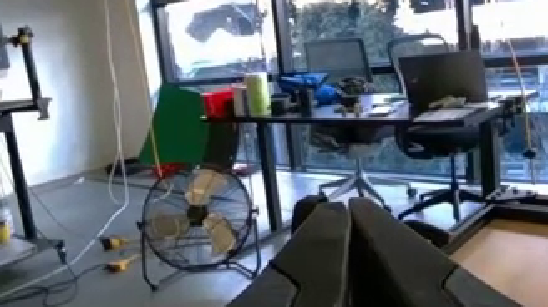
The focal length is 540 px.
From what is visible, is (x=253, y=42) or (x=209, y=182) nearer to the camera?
(x=209, y=182)

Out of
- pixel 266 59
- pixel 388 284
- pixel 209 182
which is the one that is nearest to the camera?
pixel 388 284

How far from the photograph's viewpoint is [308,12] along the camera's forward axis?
3.933 m

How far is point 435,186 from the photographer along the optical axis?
3285 mm

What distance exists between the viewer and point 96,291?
2.640 meters

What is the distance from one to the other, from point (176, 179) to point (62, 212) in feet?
4.560

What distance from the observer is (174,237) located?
8.965ft

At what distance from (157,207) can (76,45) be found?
2.451 meters

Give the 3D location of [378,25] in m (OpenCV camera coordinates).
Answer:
(0.712, -0.869, 3.615)

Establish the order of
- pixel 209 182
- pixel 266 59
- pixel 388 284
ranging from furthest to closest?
1. pixel 266 59
2. pixel 209 182
3. pixel 388 284

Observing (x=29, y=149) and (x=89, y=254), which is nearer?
(x=89, y=254)

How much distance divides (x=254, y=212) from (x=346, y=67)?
4.080 feet

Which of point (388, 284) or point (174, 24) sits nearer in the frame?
point (388, 284)

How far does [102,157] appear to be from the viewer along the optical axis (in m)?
4.904

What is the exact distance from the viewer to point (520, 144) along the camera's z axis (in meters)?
2.866

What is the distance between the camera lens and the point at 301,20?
3980 millimetres

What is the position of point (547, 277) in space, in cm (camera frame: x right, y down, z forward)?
(30.2, 13.8, 58.8)

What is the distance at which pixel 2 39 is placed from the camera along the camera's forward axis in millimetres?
2816

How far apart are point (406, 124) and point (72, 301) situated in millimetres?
1728

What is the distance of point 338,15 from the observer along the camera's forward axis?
3.782m

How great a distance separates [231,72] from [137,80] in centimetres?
104.5

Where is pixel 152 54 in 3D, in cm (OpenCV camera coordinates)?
(-109.7, -90.7, 494.0)

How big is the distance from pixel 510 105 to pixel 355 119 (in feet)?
2.049
